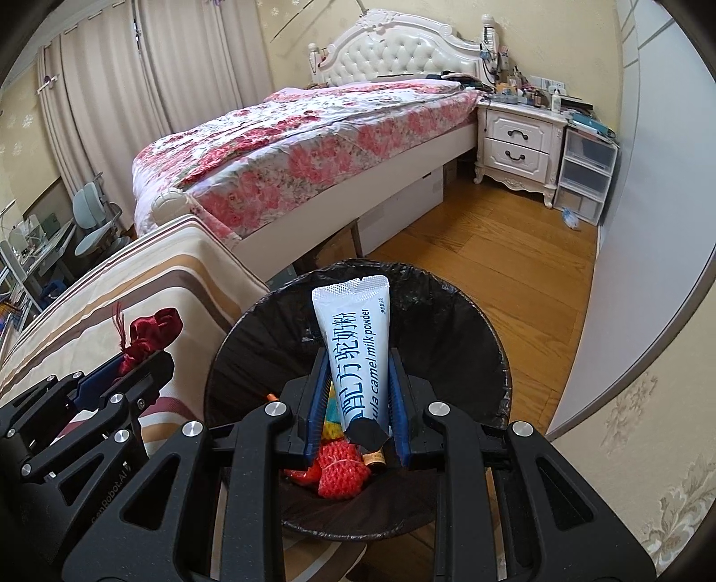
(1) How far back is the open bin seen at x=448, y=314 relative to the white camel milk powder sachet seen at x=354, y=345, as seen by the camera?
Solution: Depth difference is 6.1 inches.
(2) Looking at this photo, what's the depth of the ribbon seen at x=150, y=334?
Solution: It's about 4.8 inches away.
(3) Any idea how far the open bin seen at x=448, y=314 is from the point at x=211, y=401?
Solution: It comes to 9.6 inches.
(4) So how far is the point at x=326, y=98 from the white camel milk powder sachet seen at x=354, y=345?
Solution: It comes to 66.3 inches.
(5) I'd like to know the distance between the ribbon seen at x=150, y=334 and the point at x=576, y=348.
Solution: The distance is about 41.8 inches.
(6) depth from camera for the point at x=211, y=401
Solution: 8.4 inches or so.
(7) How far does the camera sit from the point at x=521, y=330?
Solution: Close to 32.3 inches.
